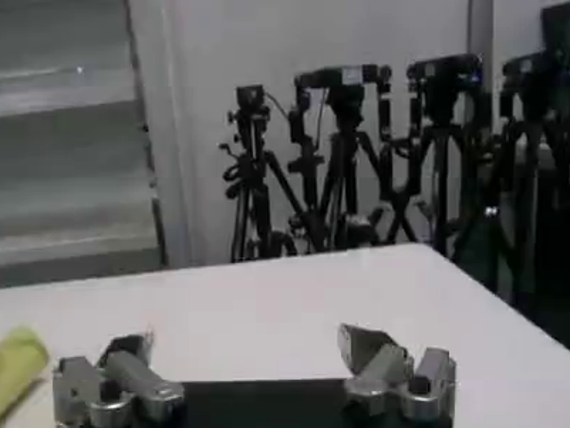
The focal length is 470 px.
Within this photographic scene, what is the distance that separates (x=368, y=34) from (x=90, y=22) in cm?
92.0

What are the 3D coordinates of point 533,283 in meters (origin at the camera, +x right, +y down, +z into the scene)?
(0.638, 0.182, 1.270)

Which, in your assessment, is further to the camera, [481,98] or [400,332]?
[481,98]

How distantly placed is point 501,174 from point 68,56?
1313 millimetres

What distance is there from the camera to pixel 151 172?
102.9 cm

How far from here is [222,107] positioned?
164.2 centimetres

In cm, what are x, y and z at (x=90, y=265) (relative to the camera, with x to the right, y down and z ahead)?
(-63.5, 16.6, 147.1)

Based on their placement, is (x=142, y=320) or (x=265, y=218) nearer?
(x=142, y=320)

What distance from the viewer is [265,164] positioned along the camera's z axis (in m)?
1.189

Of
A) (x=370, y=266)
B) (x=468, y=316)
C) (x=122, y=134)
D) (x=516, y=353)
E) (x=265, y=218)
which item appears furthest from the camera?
(x=122, y=134)

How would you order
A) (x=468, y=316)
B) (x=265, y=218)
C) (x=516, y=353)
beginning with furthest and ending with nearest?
(x=265, y=218), (x=468, y=316), (x=516, y=353)

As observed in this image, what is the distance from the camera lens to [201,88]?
1.620 metres

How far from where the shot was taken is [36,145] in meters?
1.420

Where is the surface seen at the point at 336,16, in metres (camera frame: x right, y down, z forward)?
(0.167, -0.668, 1.658)

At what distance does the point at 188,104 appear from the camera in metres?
1.618

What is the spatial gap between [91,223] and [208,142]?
529mm

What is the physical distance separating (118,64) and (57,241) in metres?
0.615

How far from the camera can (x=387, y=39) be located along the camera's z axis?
170.1cm

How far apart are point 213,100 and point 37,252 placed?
31.57 inches

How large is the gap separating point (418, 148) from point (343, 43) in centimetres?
49.8

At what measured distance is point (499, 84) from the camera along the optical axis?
176.4 centimetres

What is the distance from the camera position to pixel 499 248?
1391 mm

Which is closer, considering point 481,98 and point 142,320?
point 142,320
